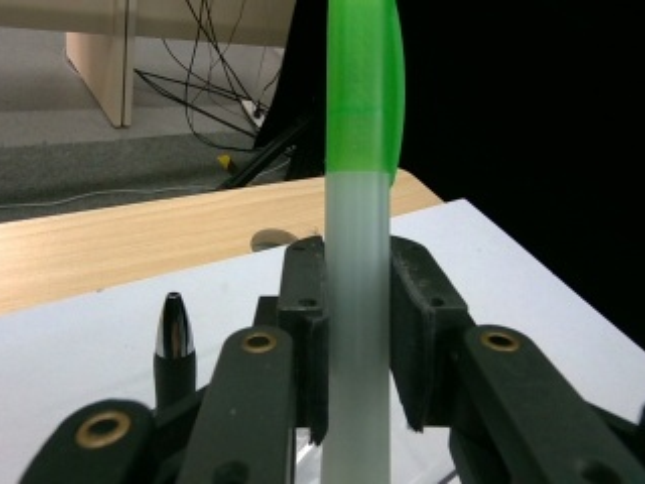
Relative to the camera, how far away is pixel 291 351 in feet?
0.224

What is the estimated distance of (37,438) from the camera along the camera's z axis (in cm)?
20.0

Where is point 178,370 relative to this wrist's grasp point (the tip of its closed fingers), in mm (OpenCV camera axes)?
(-46, 26, 1)

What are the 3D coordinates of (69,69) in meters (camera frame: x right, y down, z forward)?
(-1.061, -0.724, 1.809)

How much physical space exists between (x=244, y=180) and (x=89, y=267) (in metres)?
1.081

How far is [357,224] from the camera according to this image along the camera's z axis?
0.091 m

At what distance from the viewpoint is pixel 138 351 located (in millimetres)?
249

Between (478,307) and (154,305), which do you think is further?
(478,307)

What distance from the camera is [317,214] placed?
0.442 m

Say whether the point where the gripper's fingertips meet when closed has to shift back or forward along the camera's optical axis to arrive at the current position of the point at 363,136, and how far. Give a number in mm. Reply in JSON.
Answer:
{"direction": "back", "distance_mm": 22}

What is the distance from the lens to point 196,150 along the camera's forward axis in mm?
1679

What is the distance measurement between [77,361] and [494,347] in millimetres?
234

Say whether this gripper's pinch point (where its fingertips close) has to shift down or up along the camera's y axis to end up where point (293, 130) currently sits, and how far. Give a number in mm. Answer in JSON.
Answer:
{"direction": "up", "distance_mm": 375}

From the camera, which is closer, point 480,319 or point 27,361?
point 27,361

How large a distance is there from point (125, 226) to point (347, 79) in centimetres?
30.3

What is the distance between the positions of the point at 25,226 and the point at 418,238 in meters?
0.330

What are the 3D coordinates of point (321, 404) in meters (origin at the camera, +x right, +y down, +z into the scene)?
(0.000, 0.028, 0.075)

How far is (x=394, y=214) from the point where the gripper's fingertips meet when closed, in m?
0.380

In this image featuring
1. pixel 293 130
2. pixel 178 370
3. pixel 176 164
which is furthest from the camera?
pixel 176 164

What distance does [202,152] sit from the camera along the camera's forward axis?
167.7 cm

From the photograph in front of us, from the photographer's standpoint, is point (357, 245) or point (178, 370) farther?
point (178, 370)

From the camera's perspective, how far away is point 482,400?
6.2cm

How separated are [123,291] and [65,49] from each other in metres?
2.109

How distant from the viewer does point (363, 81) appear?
92 mm

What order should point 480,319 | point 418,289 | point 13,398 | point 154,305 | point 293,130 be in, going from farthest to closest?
point 293,130 > point 480,319 > point 154,305 > point 13,398 > point 418,289

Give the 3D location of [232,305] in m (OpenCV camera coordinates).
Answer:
(-0.061, 0.043, 0.295)

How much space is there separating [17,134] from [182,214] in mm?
1390
